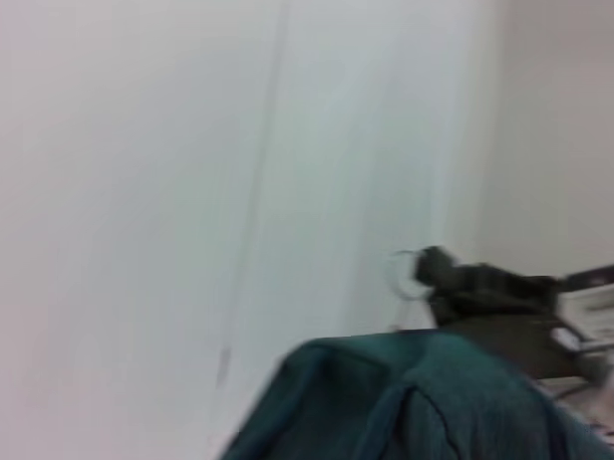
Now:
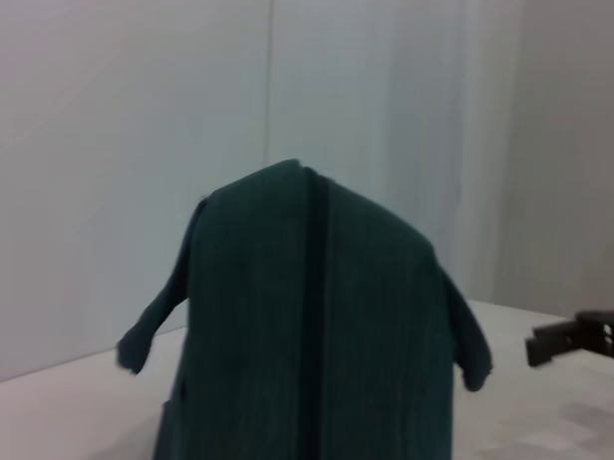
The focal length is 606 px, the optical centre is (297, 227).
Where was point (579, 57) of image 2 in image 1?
[533, 239]
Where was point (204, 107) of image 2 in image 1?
[172, 244]
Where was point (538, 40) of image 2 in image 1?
[495, 218]
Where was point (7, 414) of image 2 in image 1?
out of view
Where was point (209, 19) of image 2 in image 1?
[193, 158]
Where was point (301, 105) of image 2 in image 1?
[271, 252]
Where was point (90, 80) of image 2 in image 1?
[55, 204]
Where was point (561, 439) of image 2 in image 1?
out of view
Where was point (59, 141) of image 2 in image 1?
[5, 266]
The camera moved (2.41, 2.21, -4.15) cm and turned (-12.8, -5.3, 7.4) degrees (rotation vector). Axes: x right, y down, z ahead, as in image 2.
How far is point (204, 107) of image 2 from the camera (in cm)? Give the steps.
Same point in image 1: (172, 244)
Lens distortion: small
With the camera's turn undone = (172, 244) rotated by (12.8, 5.3, -7.4) degrees = (222, 121)
Shift in x = 222 − 204 = 18 px
Pixels from centre = 222 − 297 = -75 px
Depth = (focal length × move right − pixels from centre × move ahead) / shift = (606 × 2.41 − (-75) × (-4.15)) / 18 = (1460.46 − 311.25) / 18 = 1149.21 / 18 = 63.8 cm
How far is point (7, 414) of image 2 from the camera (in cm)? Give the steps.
Same point in image 1: out of view, so can't triangulate
Depth by eye ≈ 44.7 cm
